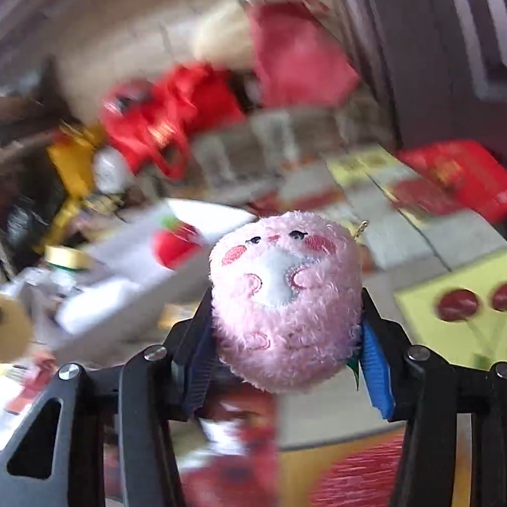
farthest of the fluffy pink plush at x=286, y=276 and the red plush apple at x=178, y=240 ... the red plush apple
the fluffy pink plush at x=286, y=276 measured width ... 1.9 inches
